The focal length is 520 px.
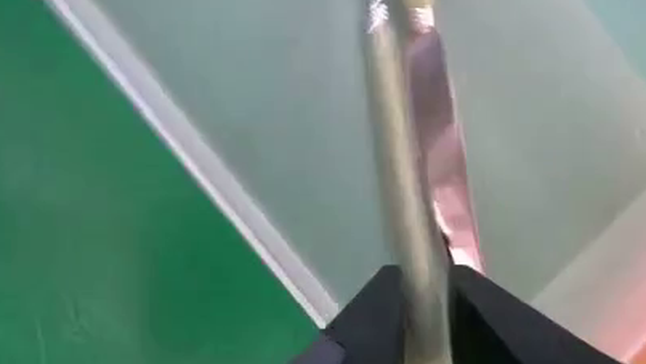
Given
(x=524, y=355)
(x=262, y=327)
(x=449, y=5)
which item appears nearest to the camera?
(x=524, y=355)

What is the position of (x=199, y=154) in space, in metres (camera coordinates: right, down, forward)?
(-0.048, -0.011, 0.216)

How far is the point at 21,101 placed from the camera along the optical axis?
0.21 metres

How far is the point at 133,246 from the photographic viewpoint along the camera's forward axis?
0.20m

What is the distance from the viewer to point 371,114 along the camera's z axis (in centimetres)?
22.9

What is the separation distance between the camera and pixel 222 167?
219mm

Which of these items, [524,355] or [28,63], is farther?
[28,63]

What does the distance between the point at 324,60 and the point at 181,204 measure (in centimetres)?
8.5

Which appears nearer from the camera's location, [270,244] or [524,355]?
[524,355]

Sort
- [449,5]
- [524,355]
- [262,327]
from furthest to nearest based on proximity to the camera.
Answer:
[449,5], [262,327], [524,355]

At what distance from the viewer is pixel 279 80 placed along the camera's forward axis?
0.23 m

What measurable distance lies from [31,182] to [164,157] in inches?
1.85

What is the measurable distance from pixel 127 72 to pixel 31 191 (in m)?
0.06

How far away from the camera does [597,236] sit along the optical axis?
23.2 centimetres

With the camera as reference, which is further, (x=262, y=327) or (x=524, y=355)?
(x=262, y=327)

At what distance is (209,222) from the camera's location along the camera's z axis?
0.20m

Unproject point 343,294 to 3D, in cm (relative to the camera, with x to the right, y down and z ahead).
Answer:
(0.9, 4.7, 21.8)

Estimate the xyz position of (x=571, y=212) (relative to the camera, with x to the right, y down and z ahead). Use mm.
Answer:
(117, 14, 233)

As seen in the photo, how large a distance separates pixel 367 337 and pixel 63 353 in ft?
0.54

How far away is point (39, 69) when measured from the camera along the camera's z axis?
20.7cm

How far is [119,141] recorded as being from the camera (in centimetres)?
20.6

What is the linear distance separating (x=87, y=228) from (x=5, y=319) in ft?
0.14
